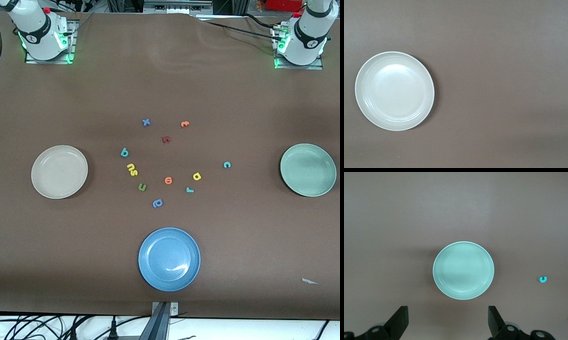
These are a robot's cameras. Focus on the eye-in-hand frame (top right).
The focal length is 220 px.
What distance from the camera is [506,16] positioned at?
1.762ft

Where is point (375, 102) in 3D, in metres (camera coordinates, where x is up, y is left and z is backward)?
(-0.047, 0.207, -0.568)

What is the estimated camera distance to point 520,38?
0.54 metres

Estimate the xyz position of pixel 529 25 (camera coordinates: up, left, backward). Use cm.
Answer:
(14.0, -17.6, -53.7)

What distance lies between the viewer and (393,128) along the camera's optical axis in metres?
0.56

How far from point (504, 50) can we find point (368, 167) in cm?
48.3

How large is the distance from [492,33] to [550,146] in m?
0.33

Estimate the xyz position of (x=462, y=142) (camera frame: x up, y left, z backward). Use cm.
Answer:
(-15.5, -1.7, -57.4)

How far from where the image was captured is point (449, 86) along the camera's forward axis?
0.56 m

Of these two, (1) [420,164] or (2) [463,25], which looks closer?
(2) [463,25]

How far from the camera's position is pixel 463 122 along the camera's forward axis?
0.57 metres

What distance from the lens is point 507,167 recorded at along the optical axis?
57.6 cm

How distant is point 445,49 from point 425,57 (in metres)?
0.05

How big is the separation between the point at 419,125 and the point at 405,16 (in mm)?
275

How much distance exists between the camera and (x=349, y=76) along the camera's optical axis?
1.869 feet

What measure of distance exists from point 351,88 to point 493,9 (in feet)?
1.34

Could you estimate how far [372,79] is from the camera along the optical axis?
0.56m

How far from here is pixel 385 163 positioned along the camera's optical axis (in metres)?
0.59

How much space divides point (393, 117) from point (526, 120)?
345 millimetres

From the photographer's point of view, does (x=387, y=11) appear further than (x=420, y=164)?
No
